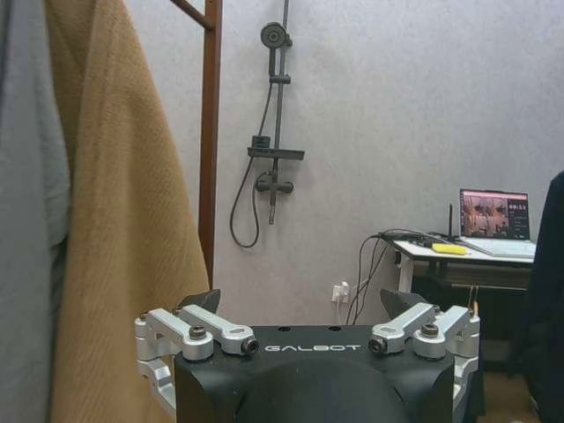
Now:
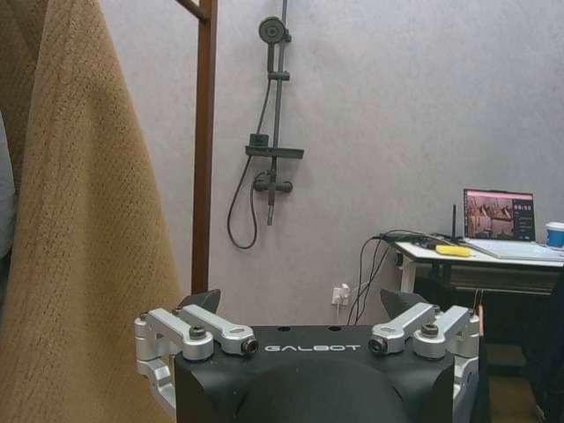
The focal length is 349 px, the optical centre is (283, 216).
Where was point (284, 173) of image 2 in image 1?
[285, 173]
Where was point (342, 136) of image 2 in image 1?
[341, 137]
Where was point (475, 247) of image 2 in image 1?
[471, 245]
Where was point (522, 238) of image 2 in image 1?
[516, 237]
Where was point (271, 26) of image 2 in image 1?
[273, 32]
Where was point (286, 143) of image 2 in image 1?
[287, 144]
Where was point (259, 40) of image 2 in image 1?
[261, 44]
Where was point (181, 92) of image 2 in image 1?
[185, 95]
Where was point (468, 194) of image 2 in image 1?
[464, 194]
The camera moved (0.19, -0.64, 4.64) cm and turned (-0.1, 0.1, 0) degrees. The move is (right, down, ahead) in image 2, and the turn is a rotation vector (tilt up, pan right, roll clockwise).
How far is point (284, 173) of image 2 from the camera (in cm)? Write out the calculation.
In image 1: (285, 173)
Lens distortion: small
Without the rotation = (285, 173) rotated by (0.1, -0.1, 0) degrees = (284, 172)
Disparity in y = 172 - 173 = -1 px, too small to triangulate
Depth ≈ 178.0 cm
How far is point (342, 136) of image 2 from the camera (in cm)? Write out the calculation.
In image 1: (341, 137)
Lens distortion: small
Without the rotation = (341, 137) rotated by (0.1, -0.1, 0) degrees = (340, 136)
Disparity in x = 340 - 342 = -2 px, too small to triangulate
Depth ≈ 175.7 cm
